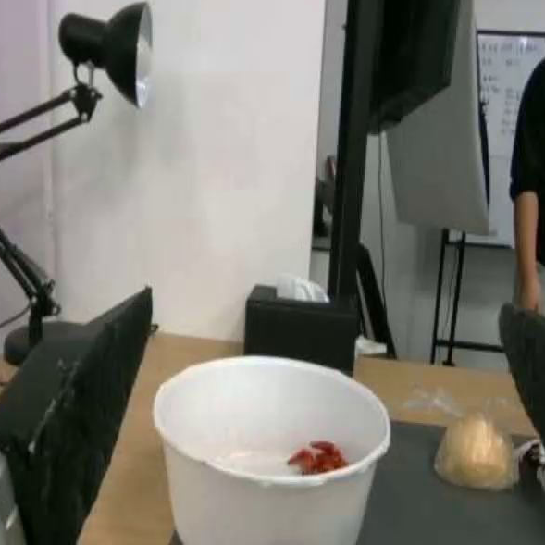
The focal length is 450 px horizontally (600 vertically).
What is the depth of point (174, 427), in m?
0.464
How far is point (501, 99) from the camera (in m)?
2.603
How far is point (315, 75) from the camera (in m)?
0.856
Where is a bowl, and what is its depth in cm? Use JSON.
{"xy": [263, 525], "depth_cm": 36.7}
